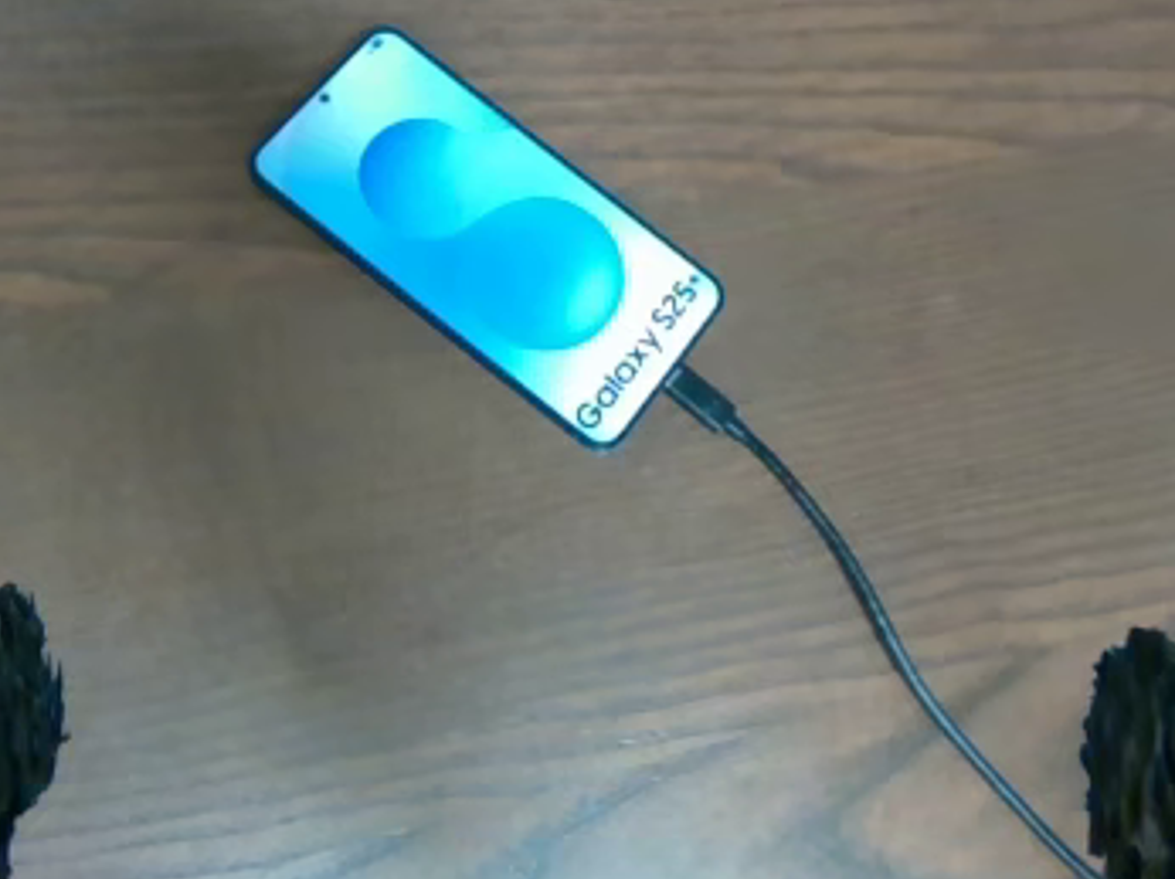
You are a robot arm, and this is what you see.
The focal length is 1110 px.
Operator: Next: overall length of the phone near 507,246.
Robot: about 15.5 cm
